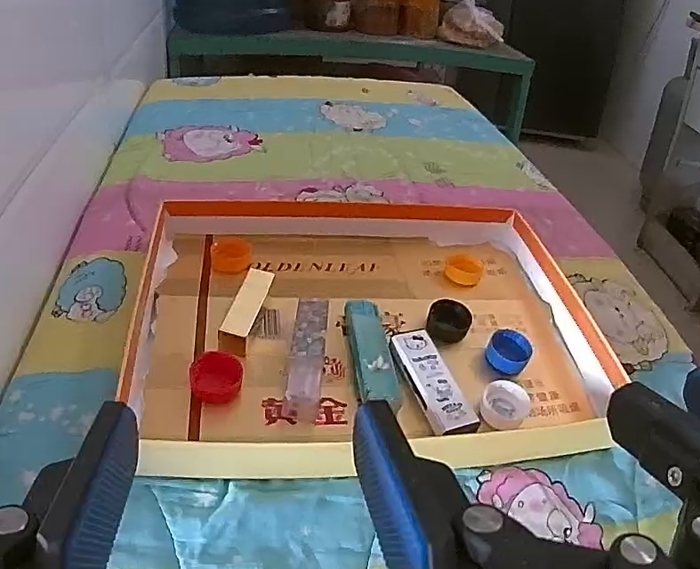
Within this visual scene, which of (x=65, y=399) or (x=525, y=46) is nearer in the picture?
(x=65, y=399)

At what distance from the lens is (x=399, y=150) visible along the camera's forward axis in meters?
0.62

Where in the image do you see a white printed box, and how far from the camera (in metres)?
[432,380], 0.318 metres

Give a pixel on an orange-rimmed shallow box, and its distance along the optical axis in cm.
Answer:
[371,214], 44.4 cm

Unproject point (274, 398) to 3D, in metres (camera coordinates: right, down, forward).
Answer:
(-0.042, 0.065, 0.306)

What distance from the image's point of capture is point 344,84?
0.82 meters

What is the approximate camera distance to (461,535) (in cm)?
7.9

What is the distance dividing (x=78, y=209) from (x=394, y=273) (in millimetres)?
284

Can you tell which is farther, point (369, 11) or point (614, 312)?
point (369, 11)

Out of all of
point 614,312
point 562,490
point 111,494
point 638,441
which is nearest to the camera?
point 111,494

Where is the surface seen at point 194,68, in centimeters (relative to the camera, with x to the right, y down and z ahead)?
(-32.0, -46.4, 106.7)

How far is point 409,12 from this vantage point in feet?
3.68

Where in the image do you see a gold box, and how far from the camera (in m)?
[246, 311], 0.330 m

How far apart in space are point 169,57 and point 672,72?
2.00 m

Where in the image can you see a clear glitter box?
[306,348]

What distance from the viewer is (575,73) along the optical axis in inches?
82.16

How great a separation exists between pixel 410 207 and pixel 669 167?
1432 mm

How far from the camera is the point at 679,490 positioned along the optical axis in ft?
0.36

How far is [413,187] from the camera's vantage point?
21.54 inches

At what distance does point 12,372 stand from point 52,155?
0.18 metres

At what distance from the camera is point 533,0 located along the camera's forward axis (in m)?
1.86

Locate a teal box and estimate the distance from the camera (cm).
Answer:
(371, 361), 32.4 cm
